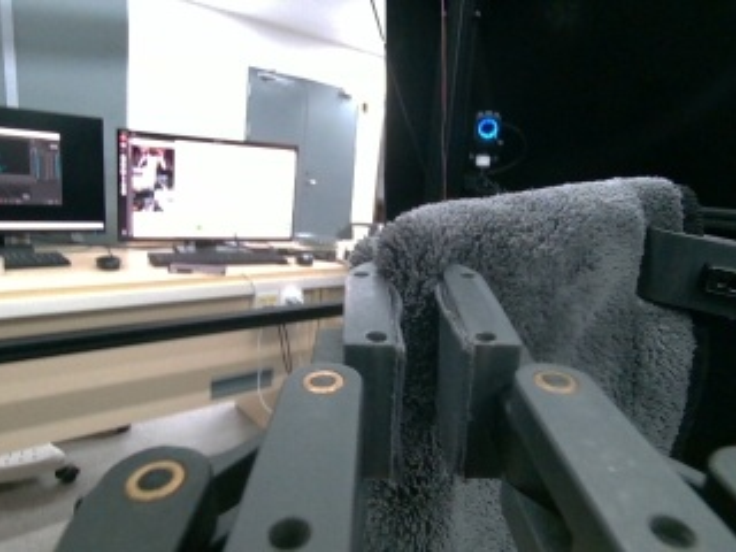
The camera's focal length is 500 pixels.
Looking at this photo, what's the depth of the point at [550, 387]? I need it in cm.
7
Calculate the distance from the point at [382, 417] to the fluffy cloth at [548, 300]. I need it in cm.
8
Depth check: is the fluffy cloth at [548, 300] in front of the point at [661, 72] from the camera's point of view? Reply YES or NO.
YES
